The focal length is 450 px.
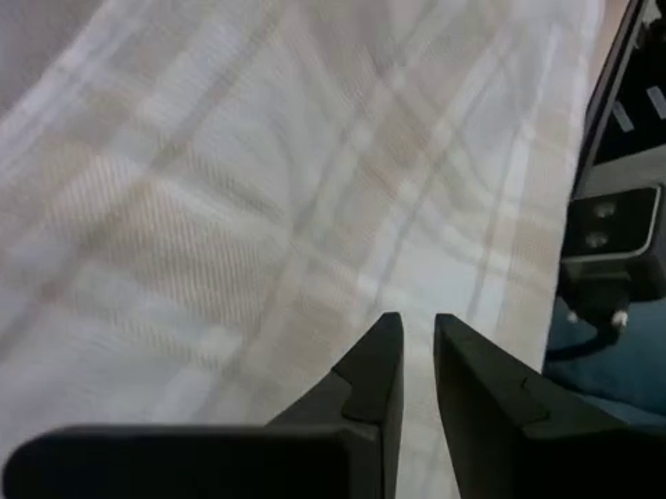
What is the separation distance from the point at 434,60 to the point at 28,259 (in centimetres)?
15.6

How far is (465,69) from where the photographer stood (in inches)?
7.57

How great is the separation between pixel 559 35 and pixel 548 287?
15.9 cm

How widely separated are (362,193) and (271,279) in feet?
0.15

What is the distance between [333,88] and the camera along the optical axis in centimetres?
14.9

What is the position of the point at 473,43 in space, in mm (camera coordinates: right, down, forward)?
(64, -93, 197)

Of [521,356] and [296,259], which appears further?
[521,356]

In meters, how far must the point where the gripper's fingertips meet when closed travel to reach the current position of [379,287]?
0.04

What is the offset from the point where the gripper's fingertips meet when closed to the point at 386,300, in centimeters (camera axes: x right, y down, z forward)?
(-0.4, -0.3, 3.9)

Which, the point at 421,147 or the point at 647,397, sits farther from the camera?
the point at 647,397

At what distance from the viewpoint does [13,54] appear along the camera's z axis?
104 mm

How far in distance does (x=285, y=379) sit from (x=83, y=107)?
0.08 metres

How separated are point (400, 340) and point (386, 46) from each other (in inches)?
4.83

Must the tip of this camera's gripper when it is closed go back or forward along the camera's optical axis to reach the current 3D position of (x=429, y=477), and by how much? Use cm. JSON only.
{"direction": "forward", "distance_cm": 3.5}

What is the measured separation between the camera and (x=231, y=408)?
11.4 cm

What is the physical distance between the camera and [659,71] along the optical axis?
0.48 metres

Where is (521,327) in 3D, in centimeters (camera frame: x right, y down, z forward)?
(7.7, 3.2, 17.7)

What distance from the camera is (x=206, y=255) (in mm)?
114

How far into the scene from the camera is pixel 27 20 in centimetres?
10.8

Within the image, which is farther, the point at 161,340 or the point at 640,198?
the point at 640,198

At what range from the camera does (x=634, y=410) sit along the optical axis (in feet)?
1.72

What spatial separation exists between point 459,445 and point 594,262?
0.13 m

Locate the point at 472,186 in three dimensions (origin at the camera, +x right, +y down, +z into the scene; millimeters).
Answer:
(58, -26, 182)

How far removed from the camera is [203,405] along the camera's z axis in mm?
111

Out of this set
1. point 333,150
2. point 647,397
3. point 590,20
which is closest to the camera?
point 333,150

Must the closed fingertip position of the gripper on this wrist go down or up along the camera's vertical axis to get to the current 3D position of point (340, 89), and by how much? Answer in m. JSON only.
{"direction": "up", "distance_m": 0.074}

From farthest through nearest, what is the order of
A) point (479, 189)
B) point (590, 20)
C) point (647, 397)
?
1. point (647, 397)
2. point (590, 20)
3. point (479, 189)
